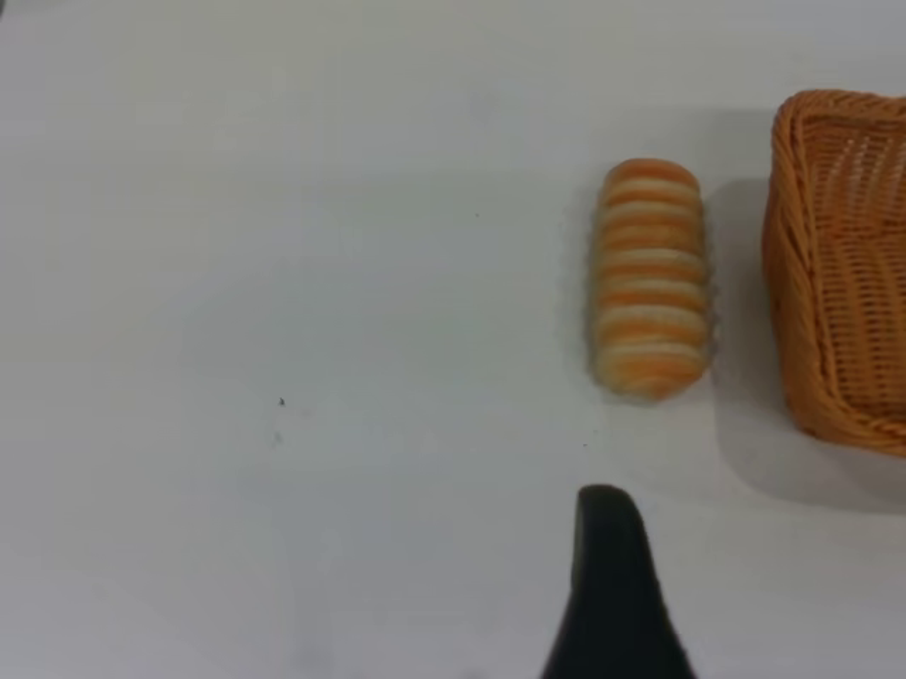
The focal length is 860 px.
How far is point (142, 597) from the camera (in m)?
0.419
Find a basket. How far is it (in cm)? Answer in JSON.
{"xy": [843, 269], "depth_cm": 49.5}
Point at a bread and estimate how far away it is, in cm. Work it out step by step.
Location: (650, 276)
Opposite edges: (588, 280), (709, 280)
Span in pixels = 709 − 588 = 121 px
Actual span ≈ 6.7 cm
Distance = focal length × actual span ÷ span in pixels = 860 × 6.7 ÷ 121 = 47.6 cm
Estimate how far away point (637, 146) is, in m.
0.552
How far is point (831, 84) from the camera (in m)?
0.584
